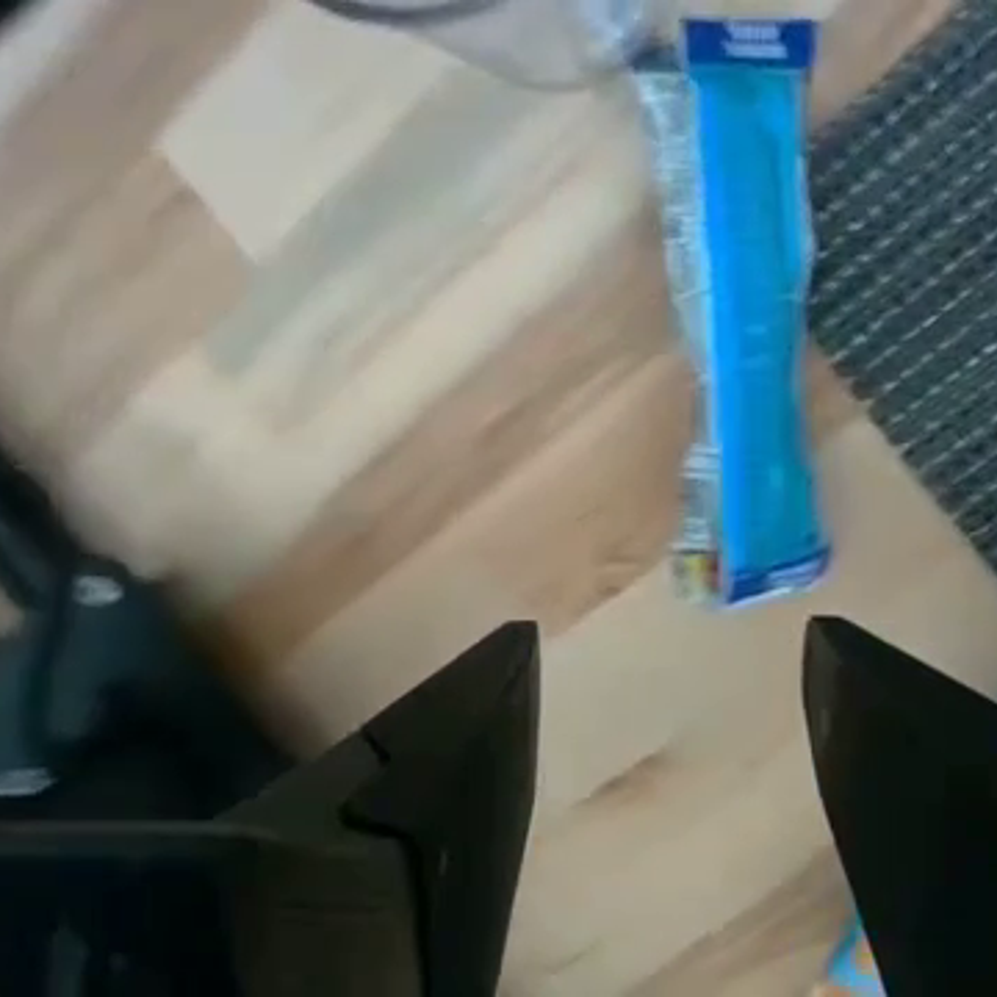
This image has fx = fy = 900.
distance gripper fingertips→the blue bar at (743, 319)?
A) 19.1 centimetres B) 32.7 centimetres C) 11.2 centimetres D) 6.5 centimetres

C

